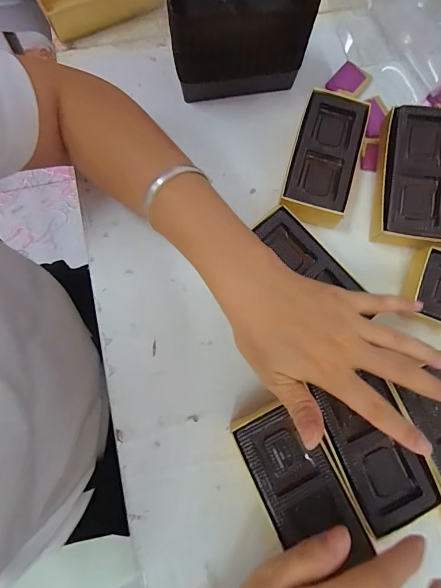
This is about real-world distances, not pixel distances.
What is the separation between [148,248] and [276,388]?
0.539 ft

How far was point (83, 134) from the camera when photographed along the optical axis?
247 millimetres

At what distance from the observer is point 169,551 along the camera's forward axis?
0.262 metres

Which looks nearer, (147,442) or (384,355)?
(384,355)

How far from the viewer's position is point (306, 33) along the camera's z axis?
0.934 ft

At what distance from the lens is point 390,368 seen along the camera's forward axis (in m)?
0.227

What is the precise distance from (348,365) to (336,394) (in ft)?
0.066

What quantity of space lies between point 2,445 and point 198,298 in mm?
172

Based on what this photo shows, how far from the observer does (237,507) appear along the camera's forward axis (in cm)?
26.2

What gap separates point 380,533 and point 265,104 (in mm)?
369

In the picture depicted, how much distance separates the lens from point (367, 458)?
24.5 cm

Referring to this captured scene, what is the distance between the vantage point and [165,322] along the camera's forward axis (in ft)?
0.967

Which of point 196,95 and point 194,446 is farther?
point 196,95

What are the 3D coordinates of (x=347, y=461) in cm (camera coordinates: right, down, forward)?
(8.8, 11.5, 24.3)

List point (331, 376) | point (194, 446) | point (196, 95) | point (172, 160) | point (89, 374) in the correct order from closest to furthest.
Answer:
point (331, 376)
point (172, 160)
point (194, 446)
point (196, 95)
point (89, 374)

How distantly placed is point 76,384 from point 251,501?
0.195m

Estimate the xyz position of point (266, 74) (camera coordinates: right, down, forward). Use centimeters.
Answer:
(4.3, -20.0, 31.1)

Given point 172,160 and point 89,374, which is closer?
point 172,160

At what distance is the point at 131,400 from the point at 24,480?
0.311ft

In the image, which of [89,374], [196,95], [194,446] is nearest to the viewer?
[194,446]

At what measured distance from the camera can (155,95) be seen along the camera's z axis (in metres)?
0.346

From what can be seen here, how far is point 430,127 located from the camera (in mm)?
281

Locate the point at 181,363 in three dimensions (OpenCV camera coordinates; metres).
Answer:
(-0.031, 0.055, 0.288)
